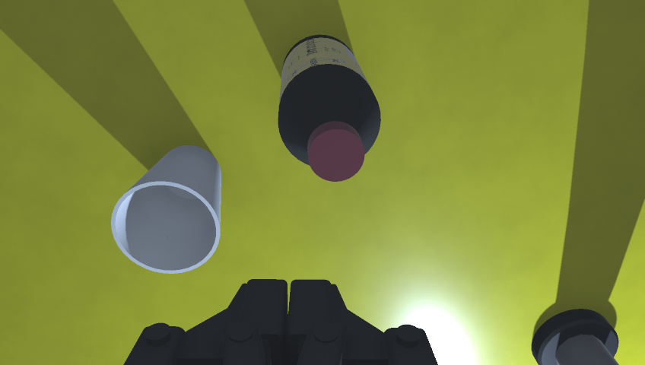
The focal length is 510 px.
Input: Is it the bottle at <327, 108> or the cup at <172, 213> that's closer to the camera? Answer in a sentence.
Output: Between the cup at <172, 213> and the bottle at <327, 108>, the nearer to the camera turns out to be the bottle.
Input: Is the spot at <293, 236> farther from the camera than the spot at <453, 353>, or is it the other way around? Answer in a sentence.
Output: Comparing the spot at <453, 353> and the spot at <293, 236>, the more distant object is the spot at <453, 353>.
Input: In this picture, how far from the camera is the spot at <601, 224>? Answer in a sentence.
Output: The distance between the camera and the spot at <601, 224> comes out to 51.6cm.
